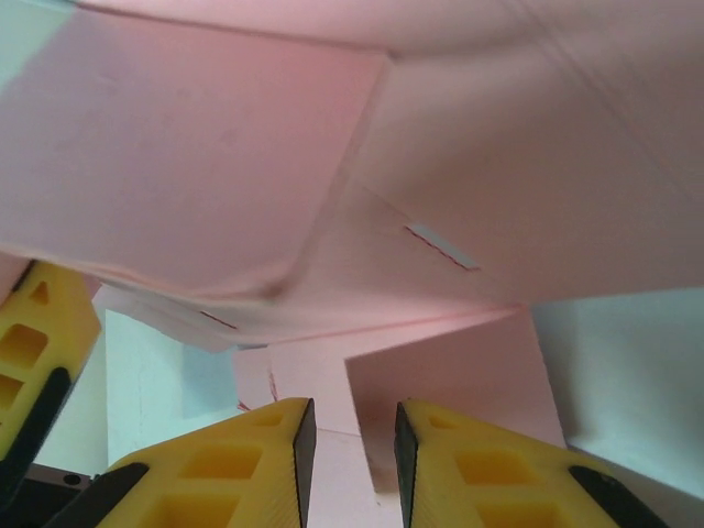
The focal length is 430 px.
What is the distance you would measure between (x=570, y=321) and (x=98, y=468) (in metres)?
0.777

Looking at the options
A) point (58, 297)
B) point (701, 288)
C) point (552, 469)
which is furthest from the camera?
point (58, 297)

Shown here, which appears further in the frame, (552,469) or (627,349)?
(627,349)

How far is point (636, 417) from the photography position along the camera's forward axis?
0.305 ft

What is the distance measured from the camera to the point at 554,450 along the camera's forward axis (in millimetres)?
68

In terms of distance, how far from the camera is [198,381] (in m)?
0.315

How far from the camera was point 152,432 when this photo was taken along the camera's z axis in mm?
436

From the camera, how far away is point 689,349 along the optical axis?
8.5 cm

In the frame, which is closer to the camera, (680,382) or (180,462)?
(180,462)

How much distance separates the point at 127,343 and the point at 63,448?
10.69 inches

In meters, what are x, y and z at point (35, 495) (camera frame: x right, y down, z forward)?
(-0.102, 0.075, 0.139)

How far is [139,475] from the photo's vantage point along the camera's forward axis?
6.1 cm

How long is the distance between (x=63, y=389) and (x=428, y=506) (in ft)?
0.353

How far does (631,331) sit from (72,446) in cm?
77.2

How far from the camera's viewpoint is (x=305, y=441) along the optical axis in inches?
3.18

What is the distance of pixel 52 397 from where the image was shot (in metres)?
0.117

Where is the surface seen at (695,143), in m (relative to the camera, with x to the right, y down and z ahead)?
(0.067, -0.024, 0.083)
